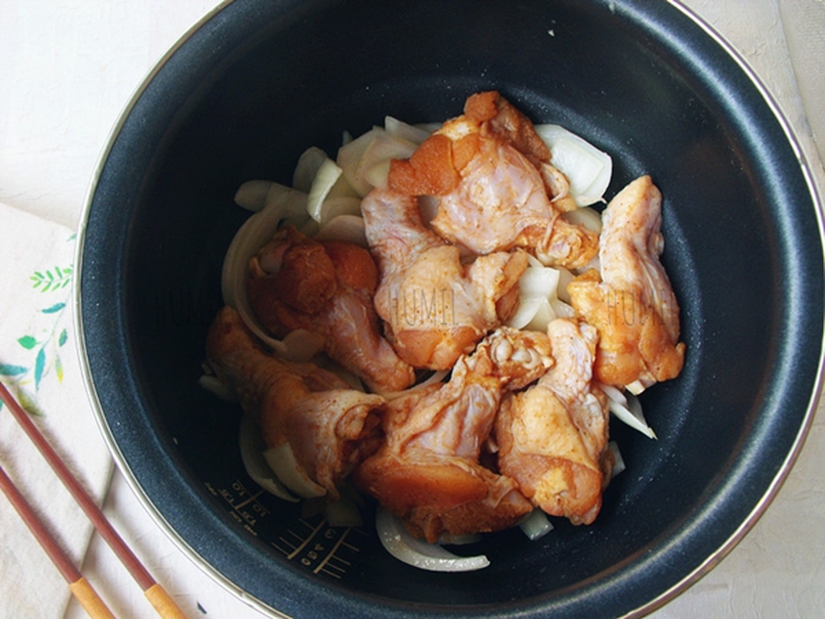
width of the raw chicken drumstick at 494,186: 5.8 centimeters
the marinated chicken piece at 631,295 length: 8.5 centimeters
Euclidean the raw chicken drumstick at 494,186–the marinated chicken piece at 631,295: 7.4 centimeters
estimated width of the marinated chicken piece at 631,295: 4.2 centimeters
